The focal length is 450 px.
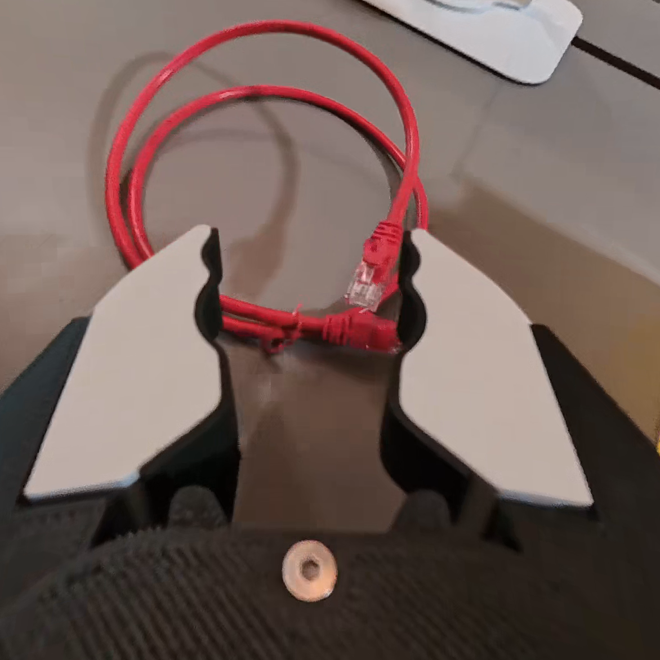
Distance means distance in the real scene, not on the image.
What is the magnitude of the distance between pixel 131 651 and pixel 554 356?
7.8 cm

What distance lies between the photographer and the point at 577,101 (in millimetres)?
316

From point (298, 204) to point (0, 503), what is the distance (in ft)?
0.594

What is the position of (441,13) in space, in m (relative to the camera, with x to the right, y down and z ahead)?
(0.089, -0.253, 0.323)

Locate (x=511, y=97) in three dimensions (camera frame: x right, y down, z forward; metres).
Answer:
(0.128, -0.167, 0.300)

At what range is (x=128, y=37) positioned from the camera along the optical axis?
241 millimetres

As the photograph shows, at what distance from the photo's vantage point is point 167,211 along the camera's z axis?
0.658ft

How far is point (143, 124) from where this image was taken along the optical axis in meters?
0.217

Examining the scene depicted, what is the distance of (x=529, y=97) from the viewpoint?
305 mm

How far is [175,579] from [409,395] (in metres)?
0.043

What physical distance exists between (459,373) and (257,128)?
203 mm

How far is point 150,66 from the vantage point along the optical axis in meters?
0.235

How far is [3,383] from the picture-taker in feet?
0.521

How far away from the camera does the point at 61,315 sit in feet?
0.564

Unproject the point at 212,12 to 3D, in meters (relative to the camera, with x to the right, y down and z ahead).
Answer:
(-0.079, -0.215, 0.268)

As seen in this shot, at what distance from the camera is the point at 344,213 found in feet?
0.734
